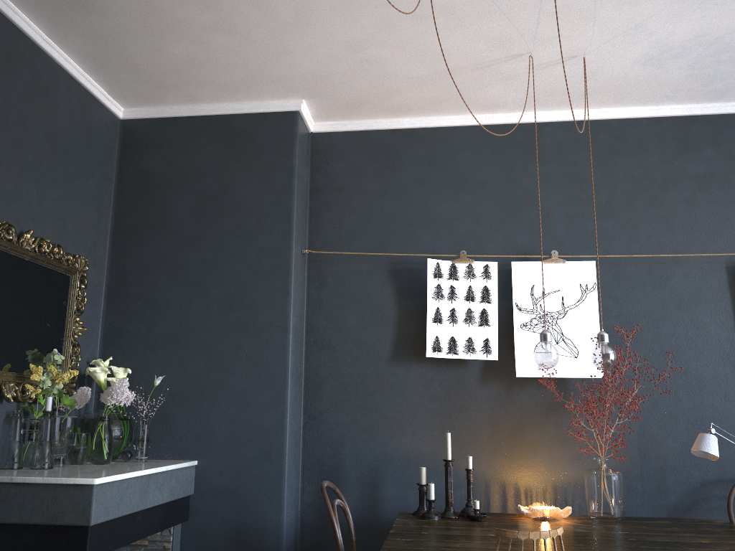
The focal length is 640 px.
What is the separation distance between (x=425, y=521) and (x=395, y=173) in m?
2.00

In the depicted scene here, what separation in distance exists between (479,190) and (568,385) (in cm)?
123

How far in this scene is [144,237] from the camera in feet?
12.0

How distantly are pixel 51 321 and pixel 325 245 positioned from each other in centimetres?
154

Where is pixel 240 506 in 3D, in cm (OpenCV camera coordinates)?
(-66, 114, 329)

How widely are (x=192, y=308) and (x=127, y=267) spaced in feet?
1.55

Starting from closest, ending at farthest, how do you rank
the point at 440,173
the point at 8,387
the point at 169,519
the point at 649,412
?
the point at 8,387
the point at 169,519
the point at 649,412
the point at 440,173

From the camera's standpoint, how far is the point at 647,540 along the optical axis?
259 cm

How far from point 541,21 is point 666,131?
1263 mm

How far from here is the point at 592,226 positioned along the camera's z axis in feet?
12.0

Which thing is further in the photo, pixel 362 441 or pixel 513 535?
pixel 362 441

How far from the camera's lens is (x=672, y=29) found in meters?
2.98

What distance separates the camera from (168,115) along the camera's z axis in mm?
3782

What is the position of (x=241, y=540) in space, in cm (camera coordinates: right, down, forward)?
(-64, 130, 326)

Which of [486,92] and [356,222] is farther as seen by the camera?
[356,222]

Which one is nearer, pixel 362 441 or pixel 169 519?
pixel 169 519

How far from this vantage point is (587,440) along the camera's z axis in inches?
126

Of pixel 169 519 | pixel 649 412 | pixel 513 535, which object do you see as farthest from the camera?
pixel 649 412

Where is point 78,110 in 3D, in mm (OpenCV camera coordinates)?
(-1544, -935, 3401)

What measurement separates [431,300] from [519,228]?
0.68m

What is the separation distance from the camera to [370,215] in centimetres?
383

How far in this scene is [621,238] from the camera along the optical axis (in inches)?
143

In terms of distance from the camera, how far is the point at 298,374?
11.8 ft
